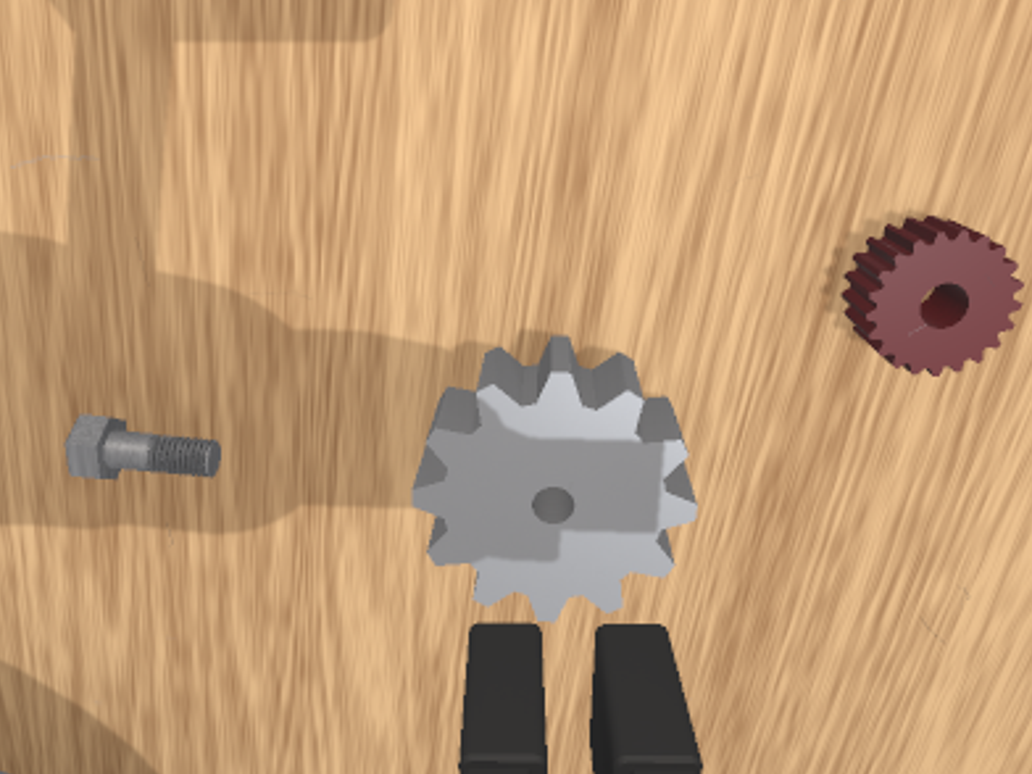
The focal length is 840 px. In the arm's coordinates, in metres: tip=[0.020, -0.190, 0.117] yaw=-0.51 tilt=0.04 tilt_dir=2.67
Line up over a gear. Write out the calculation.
Gear: pixel (564, 454)
Where the gripper would land: (561, 469)
Gap right in the image ≈ -0.001 m
Gap up in the image ≈ 0.013 m
Image right, in the arm's axes = (cos(yaw), sin(yaw)) = (cos(-0.51), sin(-0.51)) = (0.873, -0.488)
Image up, in the arm's axes = (-sin(yaw), cos(yaw)) = (0.488, 0.873)
Move = gap right × image right + gap up × image up = -0.001 × (0.873, -0.488) + 0.013 × (0.488, 0.873) = (0.005, 0.012) m
Goal = tip + move = (0.020, -0.190) + (0.005, 0.012) = (0.025, -0.178) m
Length of the move = √(0.005² + 0.012²) = 0.013 m
Lined up to begin with (within 0.02 m)? 0.013 < 0.02, so yes
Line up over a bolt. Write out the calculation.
Bolt: pixel (135, 448)
Where the gripper would land: (561, 469)
Gap right in the image ≈ -0.085 m
Gap up in the image ≈ 0.007 m
Image right, in the arm's axes = (cos(yaw), sin(yaw)) = (cos(-0.51), sin(-0.51)) = (0.873, -0.488)
Image up, in the arm's axes = (-sin(yaw), cos(yaw)) = (0.488, 0.873)
Move = gap right × image right + gap up × image up = -0.085 × (0.873, -0.488) + 0.007 × (0.488, 0.873) = (-0.071, 0.048) m
Goal = tip + move = (0.020, -0.190) + (-0.071, 0.048) = (-0.051, -0.142) m
Length of the move = √((-0.071)² + 0.048²) = 0.086 m
Lined up to begin with (within 0.02 m)? 0.086 ≥ 0.02, so no
